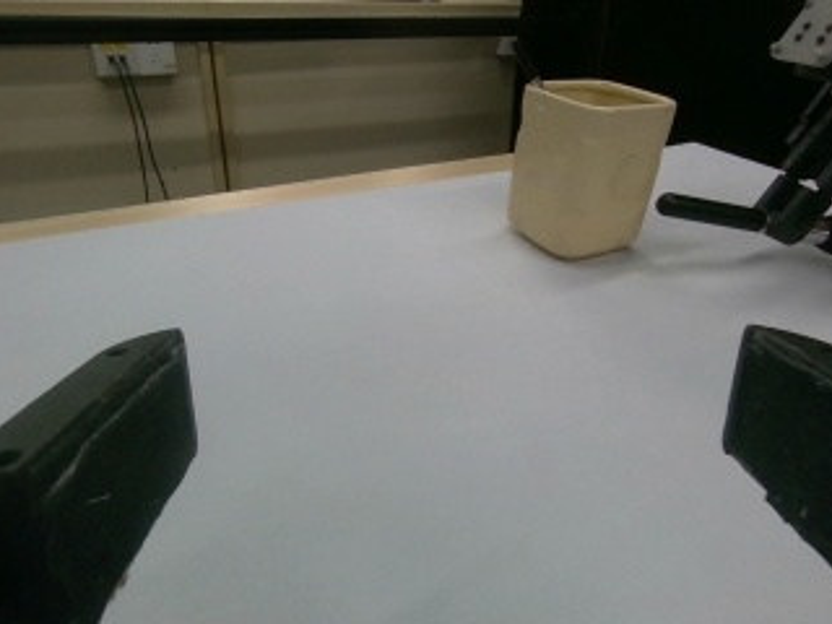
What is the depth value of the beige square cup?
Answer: 34.7 cm.
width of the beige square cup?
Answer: 9.7 cm.
